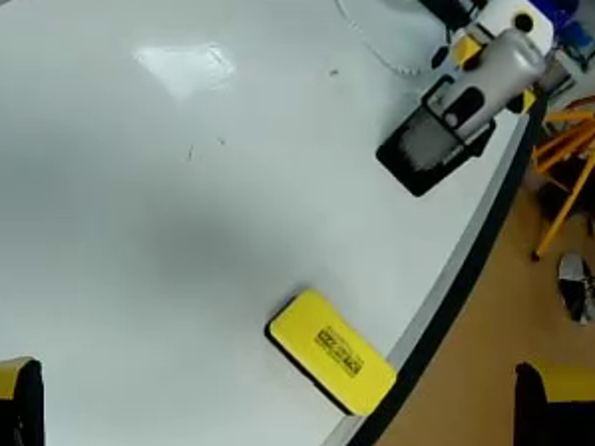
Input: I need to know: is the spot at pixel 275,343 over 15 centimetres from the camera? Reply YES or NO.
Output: YES
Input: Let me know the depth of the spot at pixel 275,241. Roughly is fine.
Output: About 37 centimetres.
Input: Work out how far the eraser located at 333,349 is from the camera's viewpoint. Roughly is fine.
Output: Estimated at 32 centimetres.
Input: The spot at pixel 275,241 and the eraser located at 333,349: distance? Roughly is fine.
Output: It's about 11 centimetres.
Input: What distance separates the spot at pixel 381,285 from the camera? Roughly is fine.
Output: 39 centimetres or so.
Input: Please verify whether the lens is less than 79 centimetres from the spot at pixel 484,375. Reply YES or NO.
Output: NO
